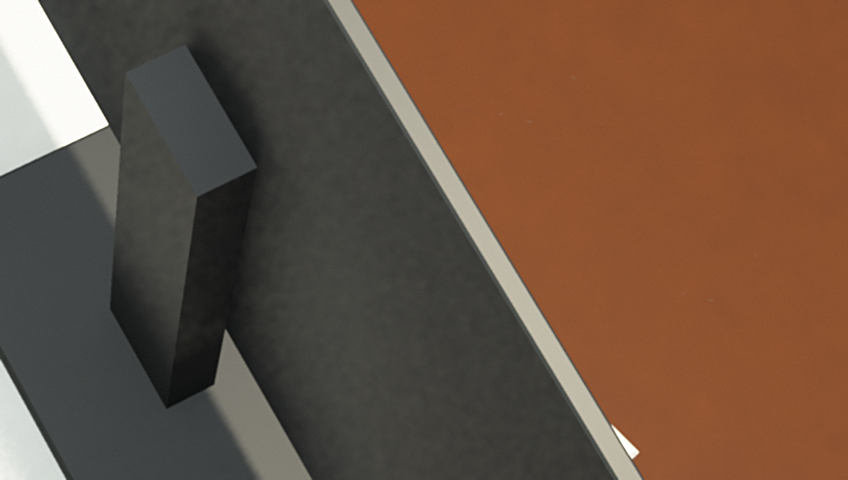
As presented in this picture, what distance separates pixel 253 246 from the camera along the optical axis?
1022 mm

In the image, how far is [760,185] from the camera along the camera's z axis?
230.2 centimetres

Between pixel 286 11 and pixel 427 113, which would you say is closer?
pixel 286 11

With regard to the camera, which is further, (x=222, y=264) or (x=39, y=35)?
(x=39, y=35)

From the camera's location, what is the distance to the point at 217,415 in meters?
1.200

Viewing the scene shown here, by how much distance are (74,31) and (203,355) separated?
0.499 feet

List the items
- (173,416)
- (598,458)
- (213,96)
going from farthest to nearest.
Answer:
(173,416) → (213,96) → (598,458)

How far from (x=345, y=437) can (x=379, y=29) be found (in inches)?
51.32

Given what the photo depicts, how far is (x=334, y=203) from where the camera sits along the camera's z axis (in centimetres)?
88.9

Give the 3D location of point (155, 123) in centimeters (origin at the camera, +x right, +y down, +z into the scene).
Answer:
(-9.8, -4.3, 95.5)

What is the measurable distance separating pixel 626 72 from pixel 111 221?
115.3 centimetres

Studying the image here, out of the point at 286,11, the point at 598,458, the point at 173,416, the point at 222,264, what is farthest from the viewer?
the point at 173,416

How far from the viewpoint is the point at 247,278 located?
3.463 ft

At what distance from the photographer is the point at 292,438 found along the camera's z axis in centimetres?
111.5

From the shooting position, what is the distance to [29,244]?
1.217 metres

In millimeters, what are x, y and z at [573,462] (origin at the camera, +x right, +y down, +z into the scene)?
(45, 67, 783)

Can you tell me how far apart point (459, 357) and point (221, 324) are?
29.6 cm

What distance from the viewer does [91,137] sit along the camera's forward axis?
4.066ft

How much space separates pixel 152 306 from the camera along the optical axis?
3.663 ft

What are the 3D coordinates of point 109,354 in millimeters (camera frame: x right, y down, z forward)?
(-145, 53, 1203)

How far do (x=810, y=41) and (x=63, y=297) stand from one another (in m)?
1.275

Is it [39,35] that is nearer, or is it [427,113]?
[39,35]

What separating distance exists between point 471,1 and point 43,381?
3.888 feet
